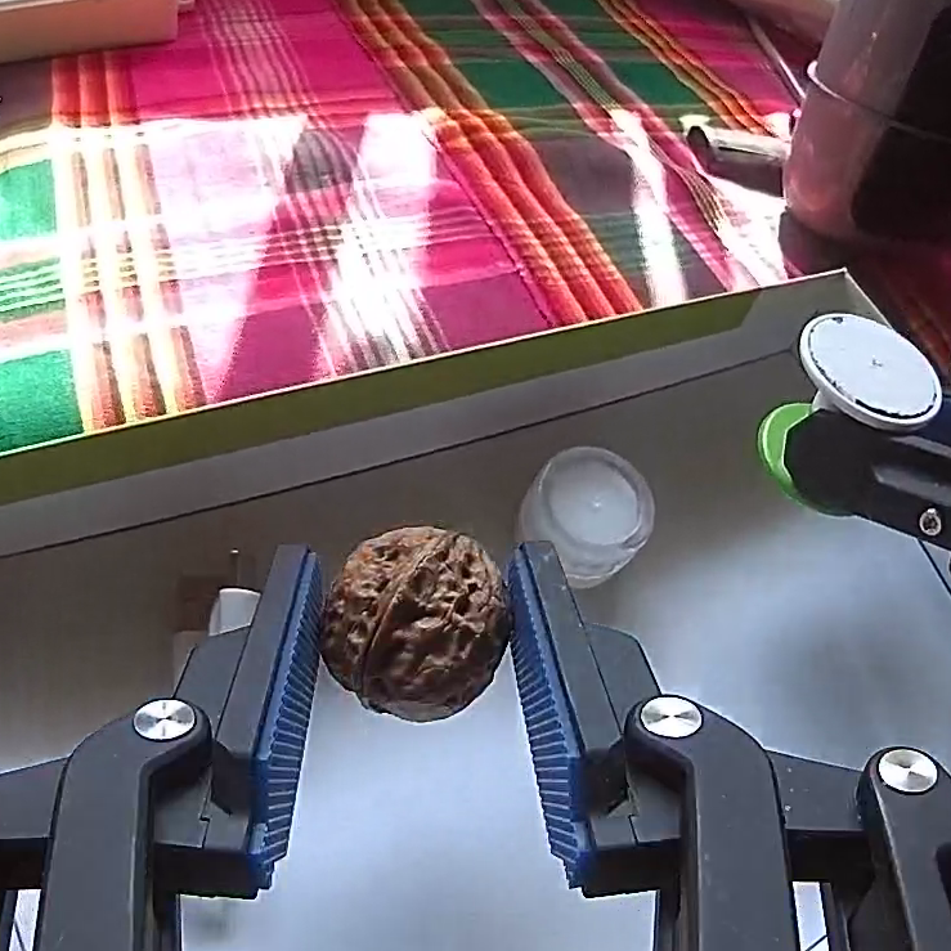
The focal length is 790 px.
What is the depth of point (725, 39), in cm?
37.9
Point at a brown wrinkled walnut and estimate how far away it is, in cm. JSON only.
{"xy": [416, 619], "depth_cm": 10.6}
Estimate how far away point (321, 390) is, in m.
0.147
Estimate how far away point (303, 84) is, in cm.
27.7
